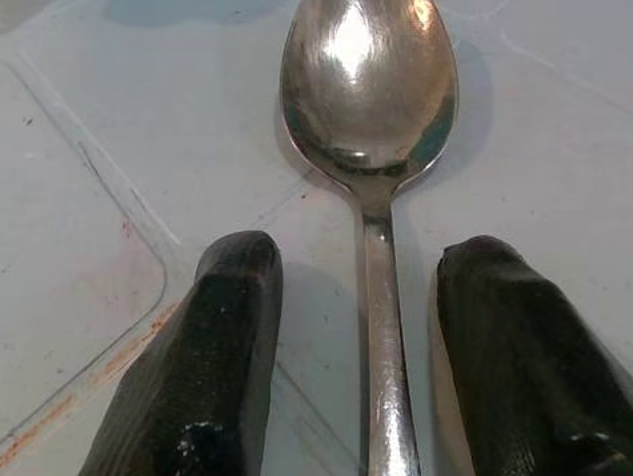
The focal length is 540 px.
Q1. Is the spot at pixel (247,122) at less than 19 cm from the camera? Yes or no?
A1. yes

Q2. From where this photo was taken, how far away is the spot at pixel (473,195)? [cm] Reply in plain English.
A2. From the look of it, the spot at pixel (473,195) is 11.9 cm from the camera.

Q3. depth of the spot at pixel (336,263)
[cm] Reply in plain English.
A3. Seen from the camera, the spot at pixel (336,263) lies at a depth of 10.9 cm.

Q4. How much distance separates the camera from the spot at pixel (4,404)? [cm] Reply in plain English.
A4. The spot at pixel (4,404) appears at a camera distance of 9.5 cm.

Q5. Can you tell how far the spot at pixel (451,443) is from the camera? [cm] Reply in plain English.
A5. The spot at pixel (451,443) has a depth from the camera of 8.8 cm.

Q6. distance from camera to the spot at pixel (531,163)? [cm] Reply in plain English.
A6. In this image, the depth of the spot at pixel (531,163) is roughly 12.4 cm.

